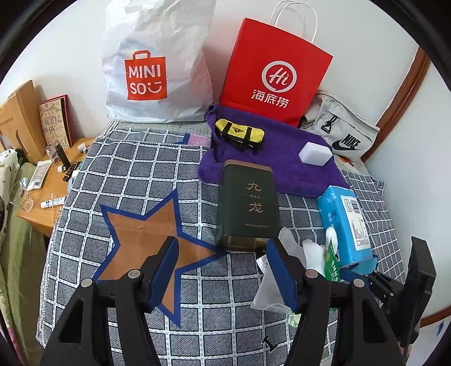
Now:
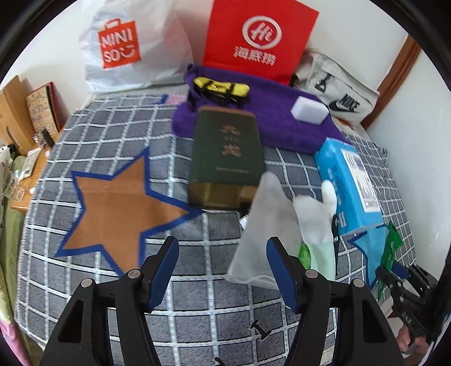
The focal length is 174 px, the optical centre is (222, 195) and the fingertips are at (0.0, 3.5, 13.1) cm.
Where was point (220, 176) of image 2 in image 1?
[247, 230]
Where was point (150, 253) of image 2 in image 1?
[185, 287]
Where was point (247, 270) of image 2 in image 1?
[265, 300]
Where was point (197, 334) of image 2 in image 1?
[221, 348]
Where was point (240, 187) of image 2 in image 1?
[261, 237]
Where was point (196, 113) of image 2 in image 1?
[221, 165]
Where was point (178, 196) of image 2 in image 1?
[206, 239]
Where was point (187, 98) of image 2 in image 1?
[210, 143]
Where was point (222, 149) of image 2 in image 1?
[249, 207]
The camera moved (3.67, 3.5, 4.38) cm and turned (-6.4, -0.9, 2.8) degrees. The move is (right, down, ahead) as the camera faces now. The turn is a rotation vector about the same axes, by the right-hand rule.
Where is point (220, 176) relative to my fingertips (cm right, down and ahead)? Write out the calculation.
Same point in image 1: (247, 230)
Lens distortion: small
Without the rotation = (247, 230) rotated by (6.4, 0.9, -2.8) degrees = (251, 209)
Disparity in y = 209 - 176 = 33 px
Pixels from centre = 209 - 195 = 14 px
Depth = (focal length * move down - pixels from centre * move ahead) / disparity = (174 * 3.5 - 14 * 4.38) / 33 = (609 - 61.32) / 33 = 547.68 / 33 = 16.6 cm
Right of the camera = (x - centre x) * depth / focal length = (220 - 222) * 16.6 / 174 = -0.2 cm
Down from the camera = (y - centre y) * depth / focal length = (176 - 195) * 16.6 / 174 = -1.8 cm
Offset = (right, down, depth) - fingertips = (-0.2, -1.8, 16.6) - (0.0, 3.5, 13.1) = (-0.2, -5.3, 3.5) cm
Between the fingers? no
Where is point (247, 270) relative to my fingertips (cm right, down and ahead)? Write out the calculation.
Same point in image 1: (265, 300)
Lens distortion: too large to triangulate
Depth by eye ≈ 14.7 cm
Right of the camera ≈ 2.2 cm
Down from the camera ≈ 6.8 cm
Offset = (right, down, depth) - fingertips = (2.2, 6.8, 14.7) - (0.0, 3.5, 13.1) = (2.2, 3.3, 1.6) cm
Between the fingers? no
